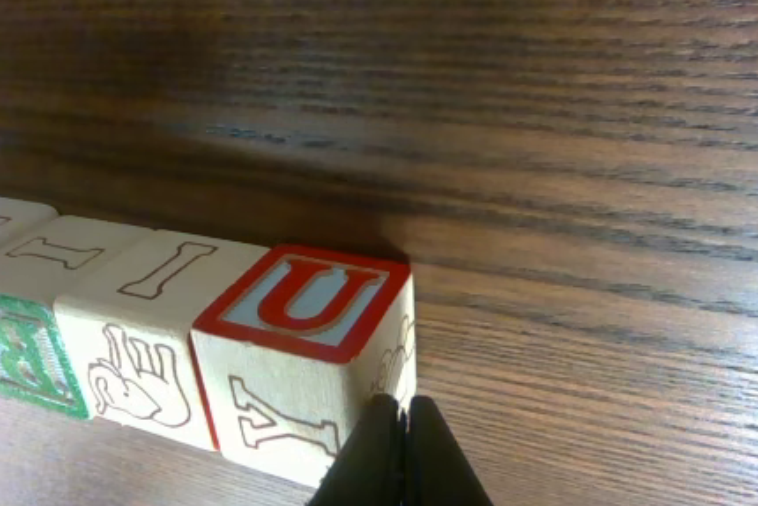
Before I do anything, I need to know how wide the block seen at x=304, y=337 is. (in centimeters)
4.2 centimeters
